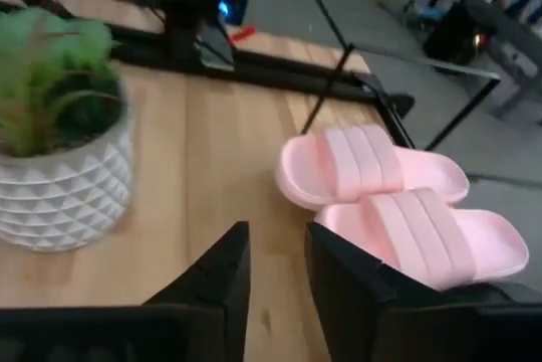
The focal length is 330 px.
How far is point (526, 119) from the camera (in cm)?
292.8
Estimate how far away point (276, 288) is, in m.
0.328
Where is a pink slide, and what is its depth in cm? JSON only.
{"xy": [451, 246], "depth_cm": 28.4}
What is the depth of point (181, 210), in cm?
35.3
